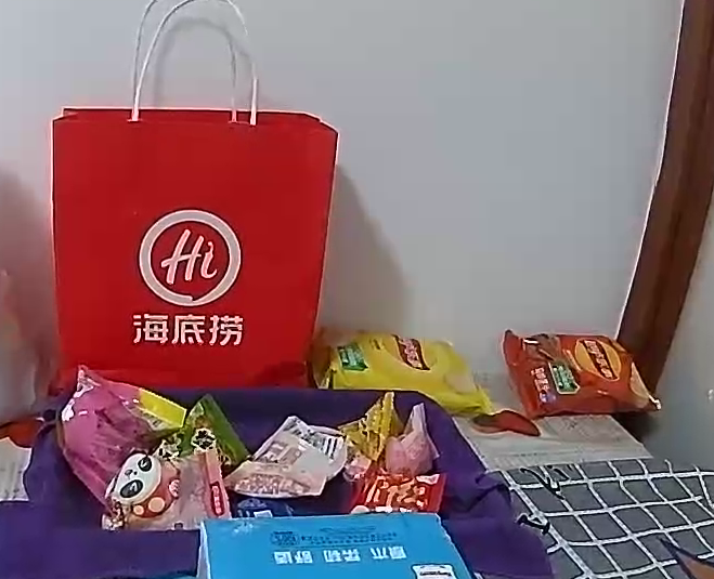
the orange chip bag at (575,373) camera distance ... 73.7 cm
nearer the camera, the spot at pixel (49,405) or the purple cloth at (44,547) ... The purple cloth at (44,547)
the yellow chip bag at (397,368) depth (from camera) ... 66.1 cm
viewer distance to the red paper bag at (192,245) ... 53.6 cm
